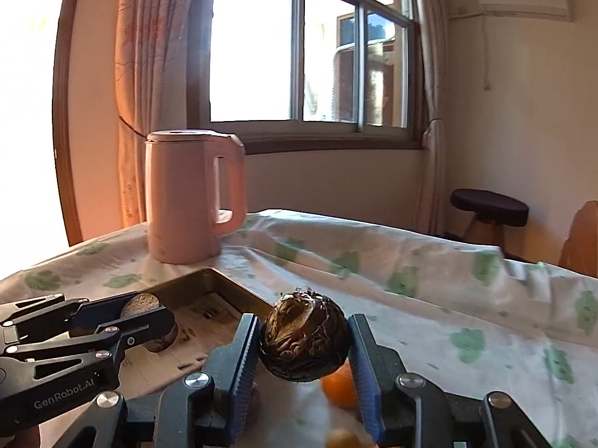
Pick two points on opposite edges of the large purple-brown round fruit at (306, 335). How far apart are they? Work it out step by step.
Physical span ≈ 3.4 cm
Opposite edges: (291, 381), (320, 294)
Span in pixels = sqrt((320 - 291)^2 + (381 - 294)^2) = 92 px
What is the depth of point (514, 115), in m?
1.770
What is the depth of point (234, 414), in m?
0.066
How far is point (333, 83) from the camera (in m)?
1.647
